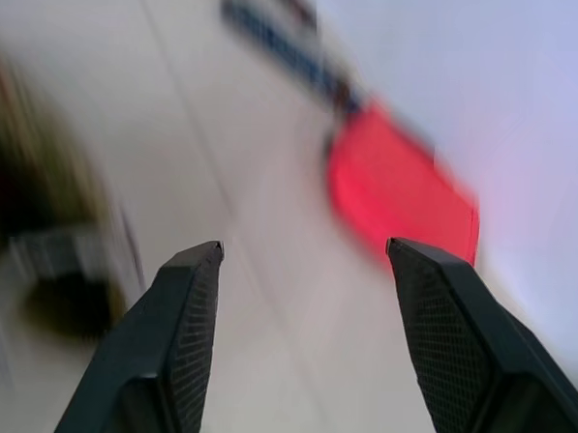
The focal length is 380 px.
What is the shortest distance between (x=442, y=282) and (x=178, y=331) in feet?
0.158

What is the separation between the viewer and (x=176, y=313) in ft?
0.211

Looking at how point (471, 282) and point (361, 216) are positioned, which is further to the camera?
point (361, 216)

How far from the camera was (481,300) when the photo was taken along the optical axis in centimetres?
6.6

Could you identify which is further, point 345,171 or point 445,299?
point 345,171

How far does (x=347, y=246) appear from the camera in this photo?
41.9cm

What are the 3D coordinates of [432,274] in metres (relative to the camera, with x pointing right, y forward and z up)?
(0.028, 0.075, -0.011)

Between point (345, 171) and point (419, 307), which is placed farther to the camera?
point (345, 171)

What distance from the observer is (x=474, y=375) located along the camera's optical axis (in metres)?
0.061

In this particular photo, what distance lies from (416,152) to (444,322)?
1.671ft

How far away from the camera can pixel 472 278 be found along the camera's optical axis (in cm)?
7.1

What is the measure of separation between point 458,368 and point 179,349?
0.048 metres

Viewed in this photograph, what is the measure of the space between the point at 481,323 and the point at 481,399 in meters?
0.012

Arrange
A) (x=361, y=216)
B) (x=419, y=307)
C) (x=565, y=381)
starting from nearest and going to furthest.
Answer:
(x=565, y=381)
(x=419, y=307)
(x=361, y=216)

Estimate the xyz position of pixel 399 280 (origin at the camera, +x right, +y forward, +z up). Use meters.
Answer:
(0.028, 0.096, -0.016)

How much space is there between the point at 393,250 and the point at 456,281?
2.9 centimetres

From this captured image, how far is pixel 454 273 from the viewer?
2.85 inches

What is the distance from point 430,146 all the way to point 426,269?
24.04 inches

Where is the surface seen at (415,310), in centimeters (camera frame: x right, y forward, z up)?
(2.8, 8.4, -2.1)

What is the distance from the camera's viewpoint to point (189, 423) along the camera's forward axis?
0.068 meters

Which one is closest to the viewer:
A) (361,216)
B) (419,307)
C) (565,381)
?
(565,381)

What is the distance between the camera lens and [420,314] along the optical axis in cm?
8.2

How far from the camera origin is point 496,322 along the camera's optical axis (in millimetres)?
62
